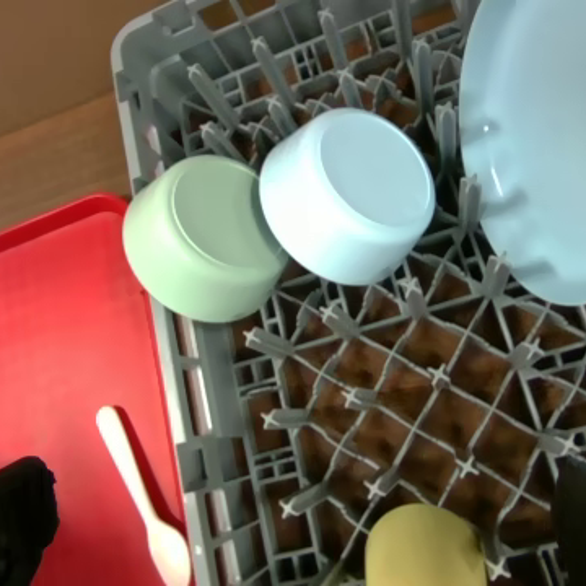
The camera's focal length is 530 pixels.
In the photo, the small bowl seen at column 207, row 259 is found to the left of the gripper.
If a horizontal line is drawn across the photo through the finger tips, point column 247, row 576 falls below it.
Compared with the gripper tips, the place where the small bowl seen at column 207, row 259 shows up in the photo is higher.
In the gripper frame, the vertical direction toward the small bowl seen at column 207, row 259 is down.
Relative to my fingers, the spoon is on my left.
